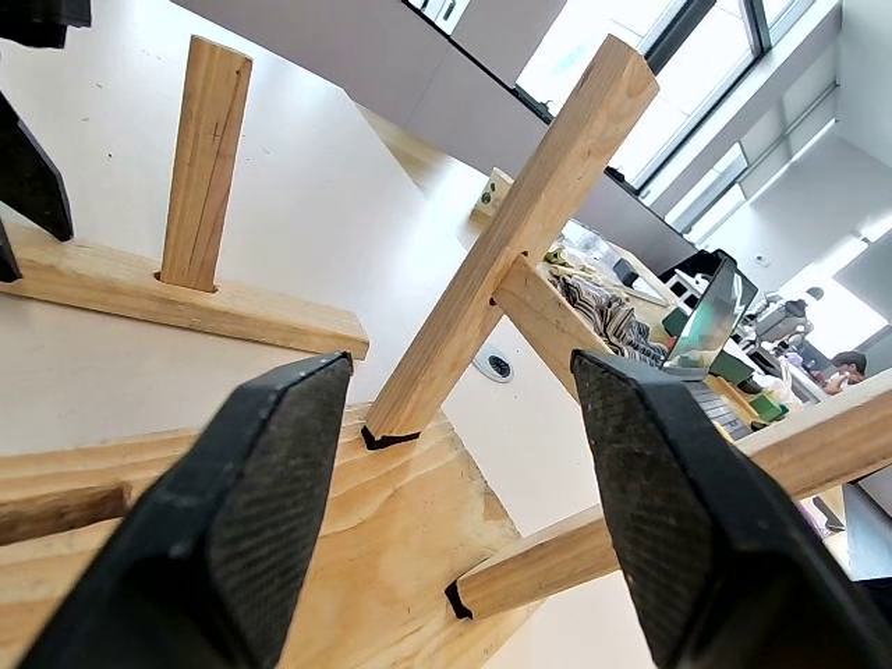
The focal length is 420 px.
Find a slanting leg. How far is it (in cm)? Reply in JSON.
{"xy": [615, 91], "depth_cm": 17.7}
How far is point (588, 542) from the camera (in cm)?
16.1
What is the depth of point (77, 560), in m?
0.144
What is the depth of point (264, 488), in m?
0.064
